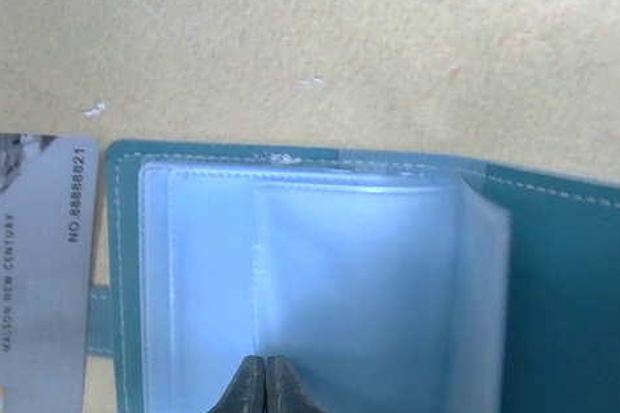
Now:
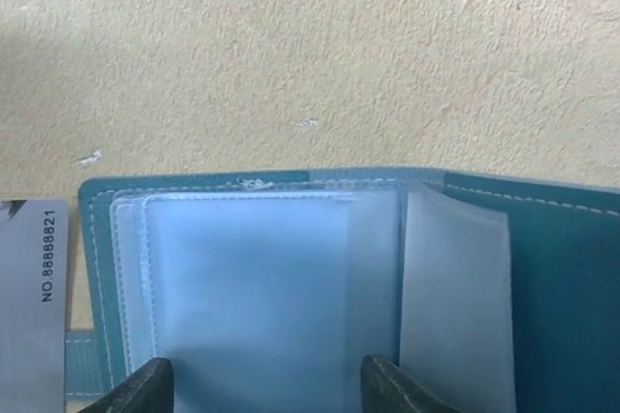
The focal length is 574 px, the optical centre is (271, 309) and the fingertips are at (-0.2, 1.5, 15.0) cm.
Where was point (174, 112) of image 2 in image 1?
[177, 66]
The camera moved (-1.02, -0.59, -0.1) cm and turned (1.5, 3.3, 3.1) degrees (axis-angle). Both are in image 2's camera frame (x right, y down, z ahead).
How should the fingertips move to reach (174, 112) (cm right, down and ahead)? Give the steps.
Match in image 1: (177, 66)
Lens distortion: small
With the camera's turn undone = (177, 66) rotated by (-1.5, -3.3, -3.1) degrees = (131, 87)
Parallax in x = 131 - 174 = -43 px
Pixels from centre = 131 - 271 = -140 px
Depth = (focal length * move right - pixels from centre * move ahead) / parallax = (574 * (-1.02) - (-140) * (-0.1)) / (-43) = (-585.48 - 14) / (-43) = -599.48 / (-43) = 13.9 cm
Right of the camera = (x - centre x) * depth / focal length = (174 - 271) * 13.9 / 574 = -2.3 cm
Down from the camera = (y - centre y) * depth / focal length = (112 - 309) * 13.9 / 574 = -4.8 cm
From the fingertips = (right, down, depth) - fingertips = (-2.3, -4.8, 13.9) - (-0.2, 1.5, 15.0) = (-2.1, -6.3, -1.1) cm
Between the fingers? no
